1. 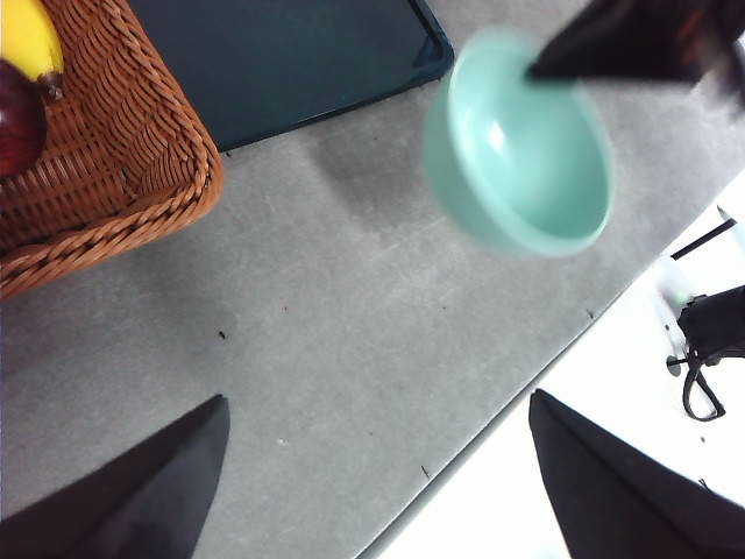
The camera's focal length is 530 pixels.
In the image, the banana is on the left.
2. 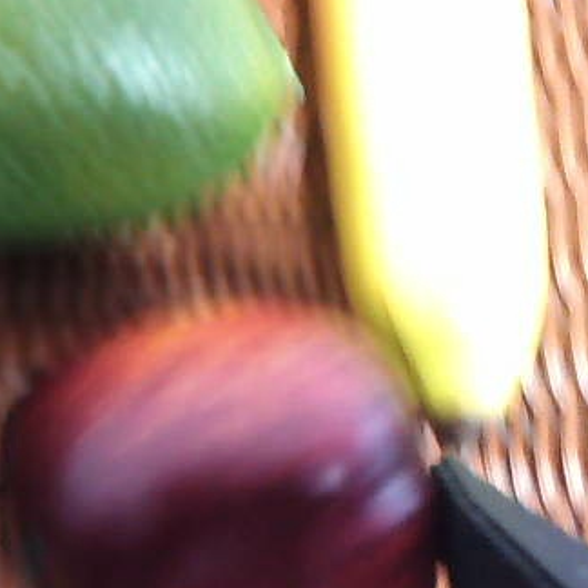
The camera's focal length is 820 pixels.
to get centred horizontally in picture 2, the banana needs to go left.
